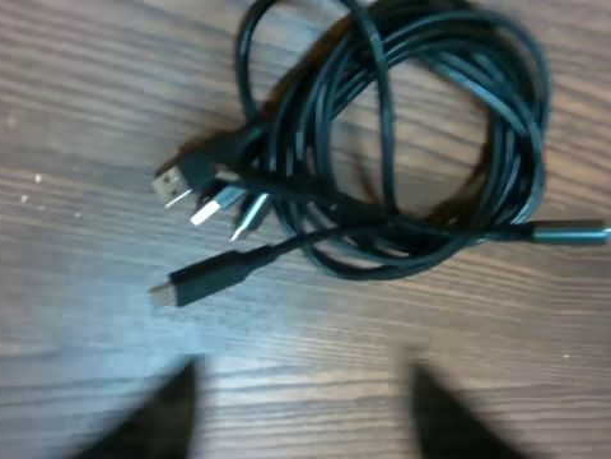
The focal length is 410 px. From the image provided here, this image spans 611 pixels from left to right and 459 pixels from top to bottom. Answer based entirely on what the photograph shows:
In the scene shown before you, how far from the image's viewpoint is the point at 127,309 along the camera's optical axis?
18.9 cm

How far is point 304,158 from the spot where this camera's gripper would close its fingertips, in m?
0.085

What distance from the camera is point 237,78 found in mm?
159

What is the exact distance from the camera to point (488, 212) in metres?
0.181

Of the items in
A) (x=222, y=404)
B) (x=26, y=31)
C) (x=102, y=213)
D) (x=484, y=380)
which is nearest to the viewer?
(x=26, y=31)

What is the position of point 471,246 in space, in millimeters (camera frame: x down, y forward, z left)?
(8, 197, -80)

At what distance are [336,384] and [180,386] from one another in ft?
0.522

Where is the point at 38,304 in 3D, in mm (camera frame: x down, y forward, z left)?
(33, 182, 118)

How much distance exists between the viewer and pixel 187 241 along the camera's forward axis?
18.1cm

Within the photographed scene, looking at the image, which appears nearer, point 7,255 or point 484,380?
point 7,255

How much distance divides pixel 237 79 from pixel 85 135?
2.46 inches

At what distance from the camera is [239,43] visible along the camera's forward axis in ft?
0.504

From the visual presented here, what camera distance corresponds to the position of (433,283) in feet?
0.683

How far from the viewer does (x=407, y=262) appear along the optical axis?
17.4cm

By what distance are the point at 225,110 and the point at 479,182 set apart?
118 millimetres

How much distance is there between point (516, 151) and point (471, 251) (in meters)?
0.054

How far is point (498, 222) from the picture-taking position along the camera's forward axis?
0.181m

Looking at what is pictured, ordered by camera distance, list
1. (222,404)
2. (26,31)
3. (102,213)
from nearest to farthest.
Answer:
(26,31) → (102,213) → (222,404)

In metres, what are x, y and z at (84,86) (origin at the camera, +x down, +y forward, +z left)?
(-0.053, 0.153, 0.082)

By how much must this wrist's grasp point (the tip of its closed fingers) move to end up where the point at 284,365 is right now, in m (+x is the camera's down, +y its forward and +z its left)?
(0.036, 0.119, 0.011)

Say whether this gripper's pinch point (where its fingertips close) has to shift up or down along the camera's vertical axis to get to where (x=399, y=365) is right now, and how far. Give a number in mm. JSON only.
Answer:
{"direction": "down", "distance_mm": 40}

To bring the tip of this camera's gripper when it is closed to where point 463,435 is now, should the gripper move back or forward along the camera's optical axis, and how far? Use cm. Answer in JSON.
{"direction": "back", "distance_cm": 3.5}

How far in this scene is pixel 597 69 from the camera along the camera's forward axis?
0.179 m

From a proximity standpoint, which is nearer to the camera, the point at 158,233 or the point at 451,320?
the point at 158,233

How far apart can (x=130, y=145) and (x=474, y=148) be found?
14.6cm

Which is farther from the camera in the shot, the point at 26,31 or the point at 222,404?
the point at 222,404

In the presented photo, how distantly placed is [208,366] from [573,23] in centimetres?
22.6
